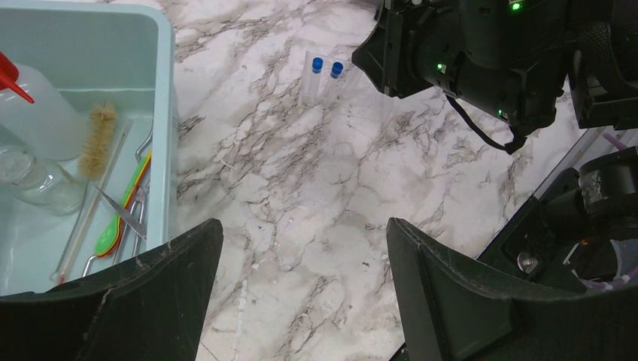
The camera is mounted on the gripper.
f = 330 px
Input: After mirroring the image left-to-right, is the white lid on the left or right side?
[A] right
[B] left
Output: [A]
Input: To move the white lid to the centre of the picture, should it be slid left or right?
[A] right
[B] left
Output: [A]
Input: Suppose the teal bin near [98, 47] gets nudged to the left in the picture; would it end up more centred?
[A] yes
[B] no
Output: [B]
